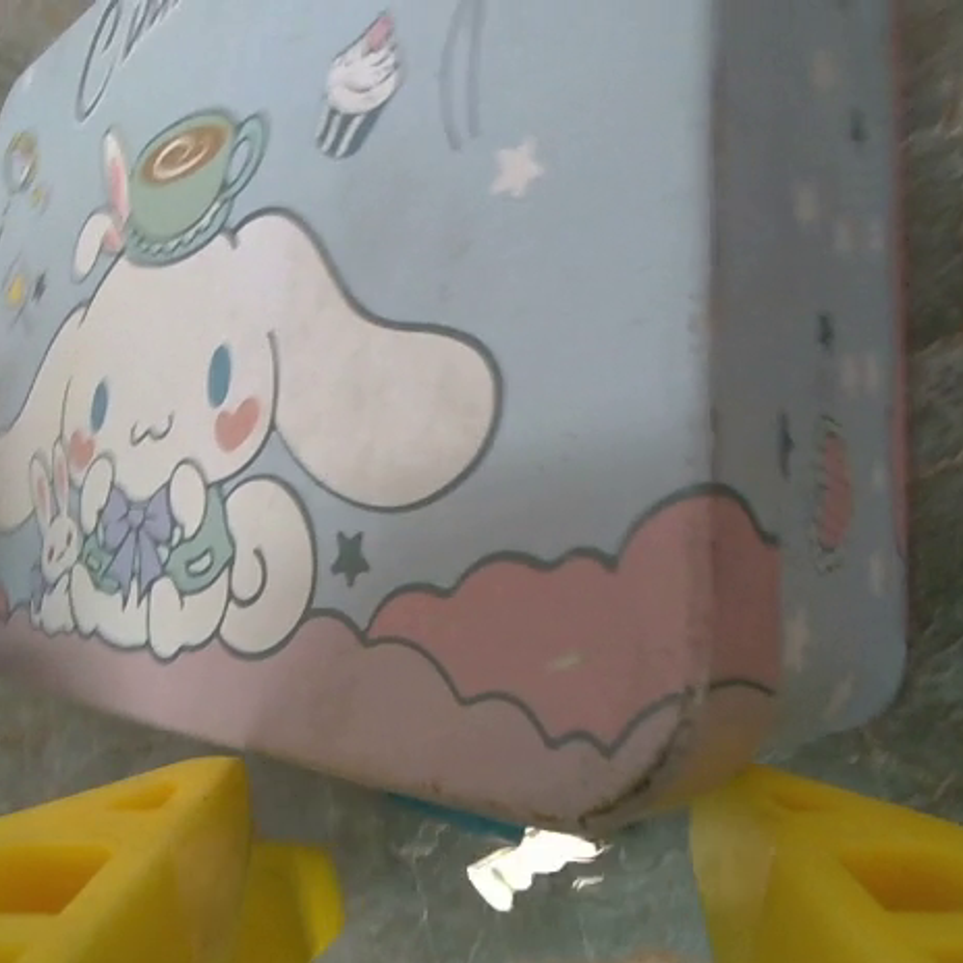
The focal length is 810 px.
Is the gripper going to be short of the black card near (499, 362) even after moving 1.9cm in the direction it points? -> No black card visible
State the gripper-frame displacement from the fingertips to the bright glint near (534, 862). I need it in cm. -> 1.2cm to the right, 5.6cm down and 3.7cm forward
